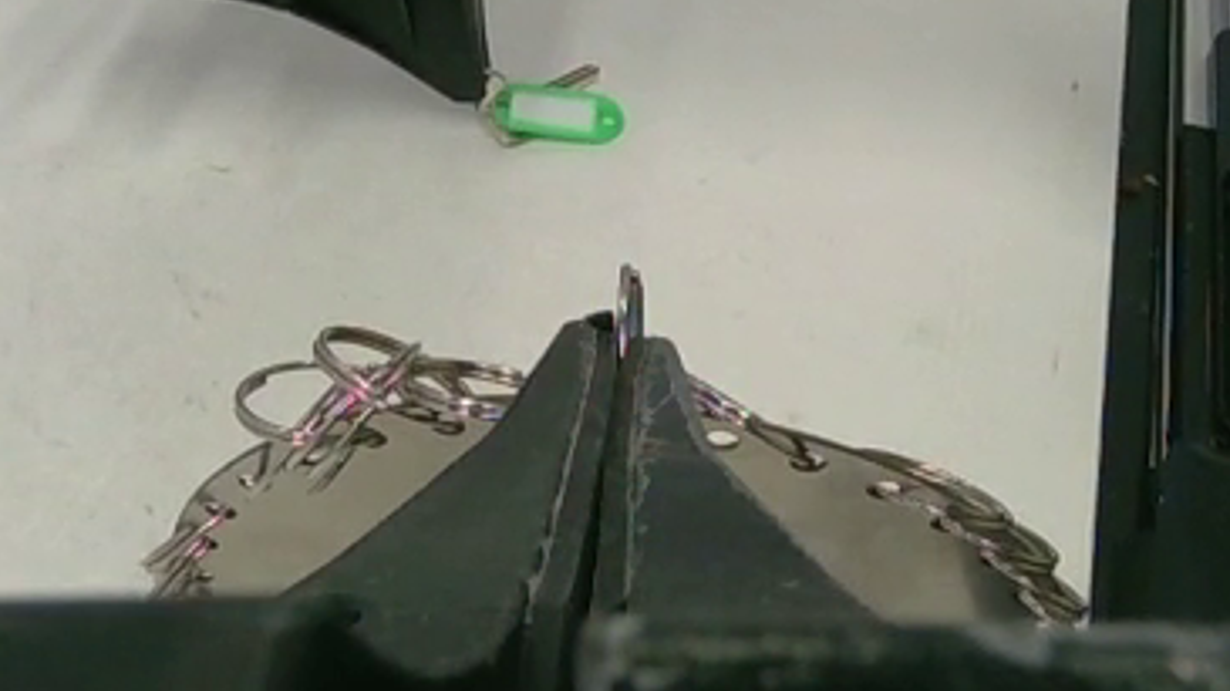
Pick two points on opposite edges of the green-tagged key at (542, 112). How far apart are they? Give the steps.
Actual span ≈ 4.8 cm
Edge pixels: (493, 107), (623, 121)
Apparent span = √((623 - 493)² + (121 - 107)²) = 131 px
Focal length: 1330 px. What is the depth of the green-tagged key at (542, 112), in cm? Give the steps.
Depth = focal length · actual span / apparent span = 1330 · 4.8 / 131 = 48.7 cm
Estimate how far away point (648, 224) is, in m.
0.46
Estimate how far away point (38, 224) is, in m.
0.45
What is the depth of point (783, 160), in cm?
48.2
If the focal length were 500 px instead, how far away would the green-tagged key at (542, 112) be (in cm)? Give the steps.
Depth = focal length · actual span / apparent span = 500 · 4.8 / 131 = 18.3 cm
